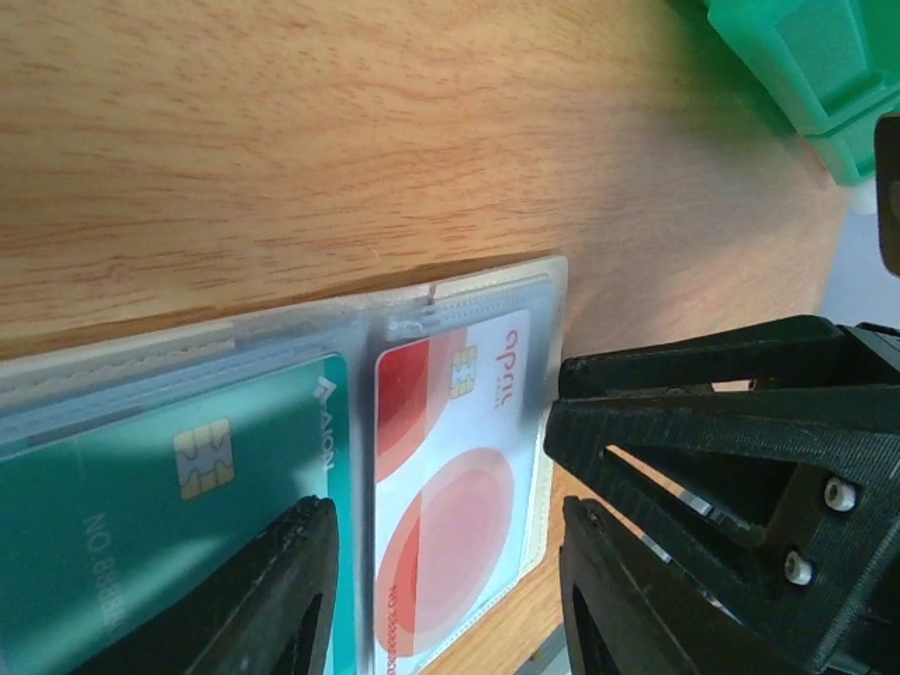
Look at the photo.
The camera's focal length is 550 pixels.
Query: From the camera's spot, on which side of the white VIP card located at (454, 442) should I tell someone to look for the teal plastic card located at (123, 512), right or left?
Result: left
Query: Mirror the photo across its vertical centre line. From the teal plastic card located at (123, 512), which way is the white VIP card located at (454, 442) now, left or right?
Result: left
